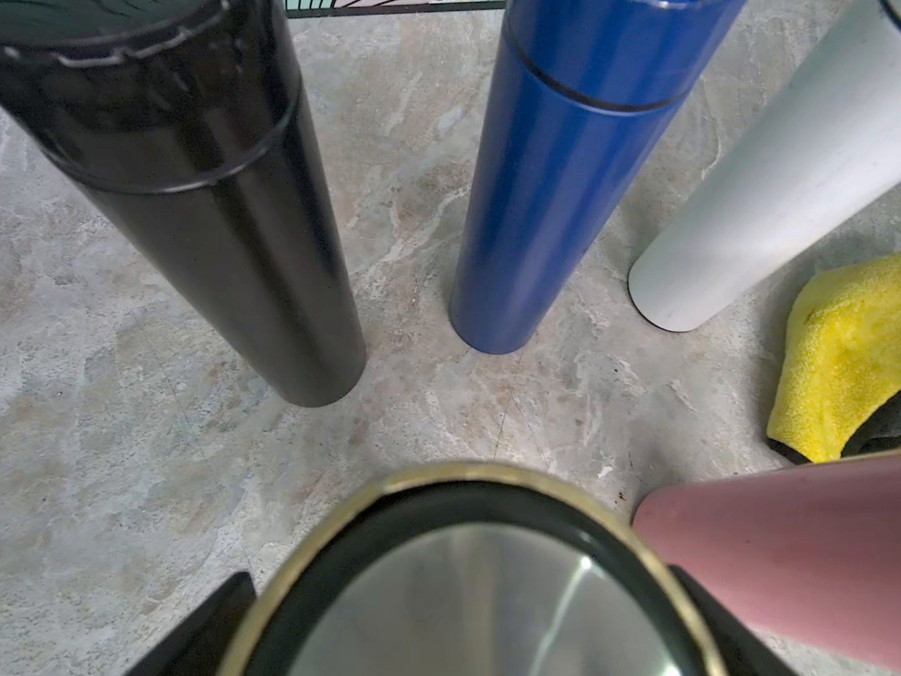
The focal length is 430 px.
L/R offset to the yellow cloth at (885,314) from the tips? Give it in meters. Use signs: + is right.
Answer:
0.284
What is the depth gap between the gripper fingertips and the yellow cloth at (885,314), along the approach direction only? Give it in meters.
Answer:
0.197
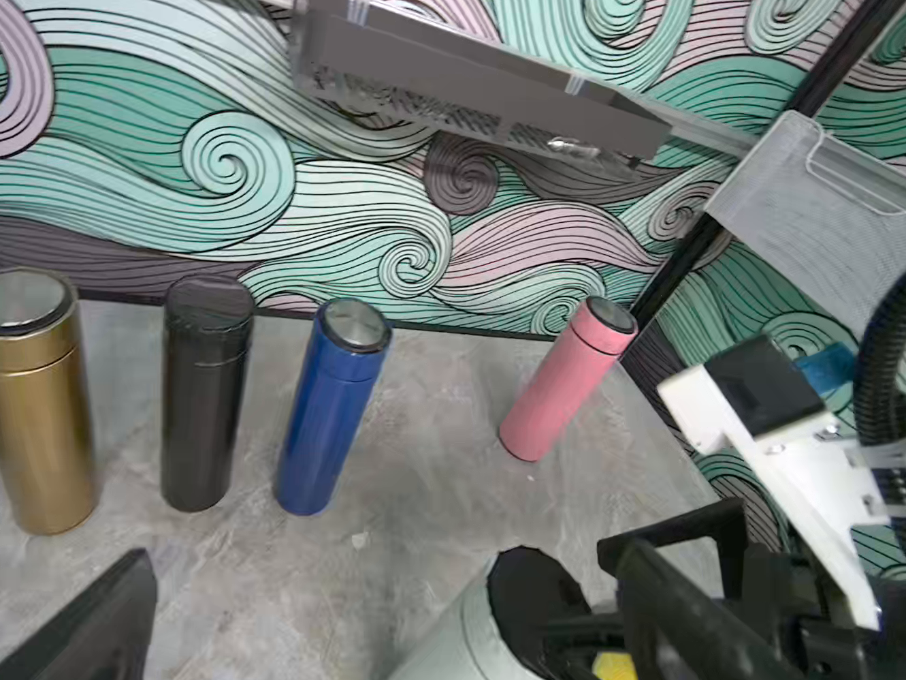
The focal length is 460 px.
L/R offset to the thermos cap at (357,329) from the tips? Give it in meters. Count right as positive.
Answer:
-0.023
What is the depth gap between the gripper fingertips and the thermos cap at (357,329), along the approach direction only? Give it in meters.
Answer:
0.246
